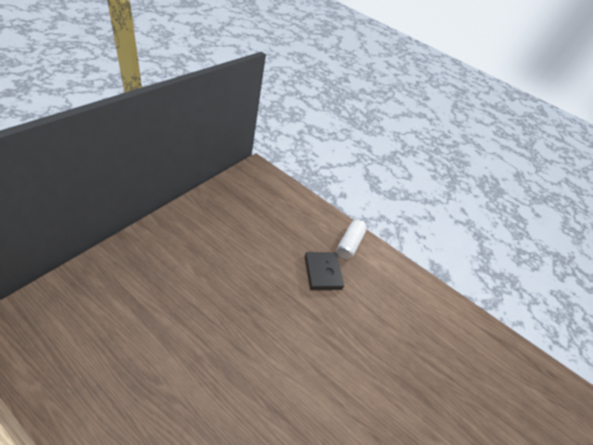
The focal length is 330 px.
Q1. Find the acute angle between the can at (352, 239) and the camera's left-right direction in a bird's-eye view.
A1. 62 degrees

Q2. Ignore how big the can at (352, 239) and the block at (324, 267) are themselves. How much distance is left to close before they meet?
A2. 0.9 cm

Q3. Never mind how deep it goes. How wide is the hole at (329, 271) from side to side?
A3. 2.6 cm

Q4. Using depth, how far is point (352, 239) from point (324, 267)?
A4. 12.7 cm

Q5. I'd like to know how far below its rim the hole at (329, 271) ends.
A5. 0.6 cm

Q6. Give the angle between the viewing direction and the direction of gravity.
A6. 42 degrees

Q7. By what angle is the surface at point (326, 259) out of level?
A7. 0 degrees

